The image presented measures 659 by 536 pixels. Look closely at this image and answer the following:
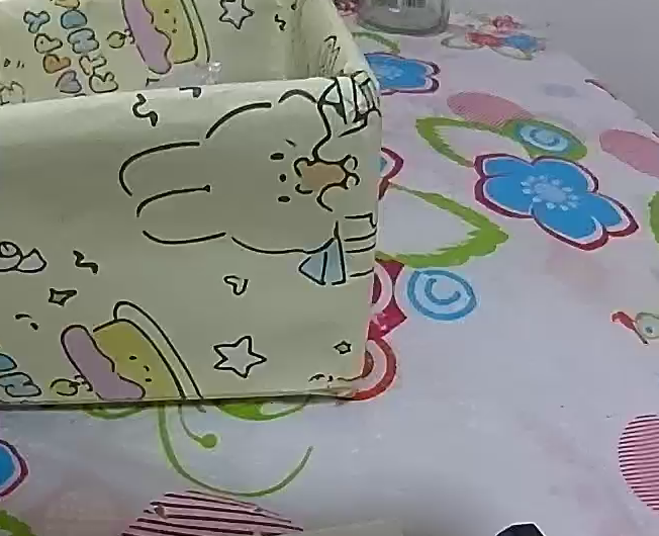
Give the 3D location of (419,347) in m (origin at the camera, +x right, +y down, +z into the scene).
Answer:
(0.030, 0.026, 0.203)

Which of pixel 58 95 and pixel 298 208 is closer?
pixel 298 208

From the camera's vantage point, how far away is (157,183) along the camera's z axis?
0.425ft

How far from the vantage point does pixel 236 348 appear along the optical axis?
0.531ft

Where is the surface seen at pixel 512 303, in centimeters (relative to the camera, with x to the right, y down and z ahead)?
(6.7, 1.2, 22.1)

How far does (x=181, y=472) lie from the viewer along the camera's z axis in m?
0.161

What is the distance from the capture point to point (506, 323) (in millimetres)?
214

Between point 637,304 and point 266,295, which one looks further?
point 637,304

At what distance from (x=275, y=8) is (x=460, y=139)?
12.9cm

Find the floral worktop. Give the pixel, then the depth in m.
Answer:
[593, 349], 0.205 m

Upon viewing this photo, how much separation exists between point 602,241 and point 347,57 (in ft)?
0.562

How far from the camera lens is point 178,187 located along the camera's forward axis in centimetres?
13.1

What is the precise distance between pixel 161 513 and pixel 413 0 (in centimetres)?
44.1

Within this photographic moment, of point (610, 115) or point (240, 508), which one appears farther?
point (610, 115)

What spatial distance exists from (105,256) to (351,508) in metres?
0.089

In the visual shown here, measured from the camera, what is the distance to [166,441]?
16.9 cm

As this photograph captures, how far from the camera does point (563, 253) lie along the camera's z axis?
24.9 cm

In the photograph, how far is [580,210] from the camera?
278mm
